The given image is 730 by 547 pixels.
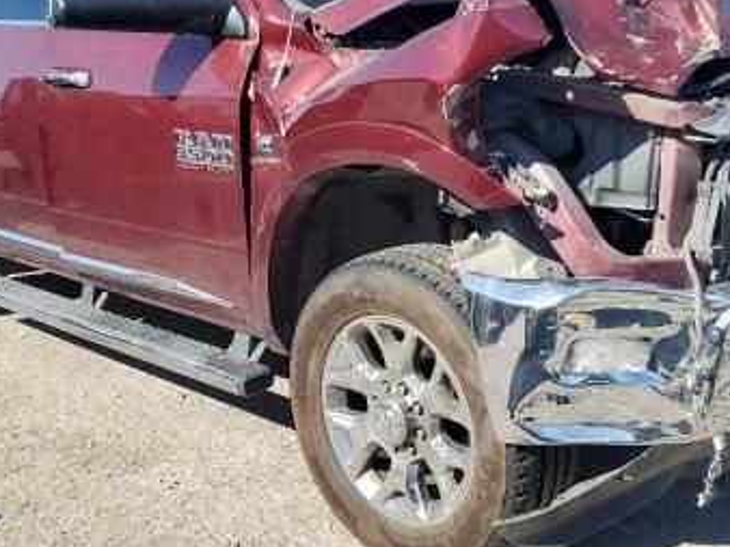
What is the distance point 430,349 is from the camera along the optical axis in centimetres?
304

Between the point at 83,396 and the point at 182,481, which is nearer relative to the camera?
the point at 182,481

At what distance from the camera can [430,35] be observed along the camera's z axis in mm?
2828

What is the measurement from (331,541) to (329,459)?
0.28 m

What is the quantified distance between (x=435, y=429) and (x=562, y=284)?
0.69 m

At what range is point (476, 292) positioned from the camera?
2.70 m

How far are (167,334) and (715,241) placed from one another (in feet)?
7.09

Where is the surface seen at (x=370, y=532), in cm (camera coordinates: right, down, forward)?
(2, 75, 326)

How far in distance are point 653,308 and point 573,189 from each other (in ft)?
1.46

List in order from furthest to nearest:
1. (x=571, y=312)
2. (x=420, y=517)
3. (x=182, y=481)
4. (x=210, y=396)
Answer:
1. (x=210, y=396)
2. (x=182, y=481)
3. (x=420, y=517)
4. (x=571, y=312)

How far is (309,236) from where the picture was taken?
355cm

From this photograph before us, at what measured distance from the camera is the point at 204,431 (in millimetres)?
4372

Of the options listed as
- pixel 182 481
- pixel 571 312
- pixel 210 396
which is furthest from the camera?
pixel 210 396

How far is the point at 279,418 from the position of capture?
176 inches

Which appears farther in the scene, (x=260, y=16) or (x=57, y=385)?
(x=57, y=385)

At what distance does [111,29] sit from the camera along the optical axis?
3996 mm

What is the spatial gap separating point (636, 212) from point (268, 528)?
1550 mm

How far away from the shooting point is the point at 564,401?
2.64 meters

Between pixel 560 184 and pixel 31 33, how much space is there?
264 centimetres

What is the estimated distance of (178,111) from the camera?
3.71m

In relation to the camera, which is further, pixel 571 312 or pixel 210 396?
pixel 210 396

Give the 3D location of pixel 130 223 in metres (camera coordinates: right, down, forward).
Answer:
(-0.85, -0.18, 4.08)

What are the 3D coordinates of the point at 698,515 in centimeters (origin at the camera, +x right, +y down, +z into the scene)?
(106, 77, 354)
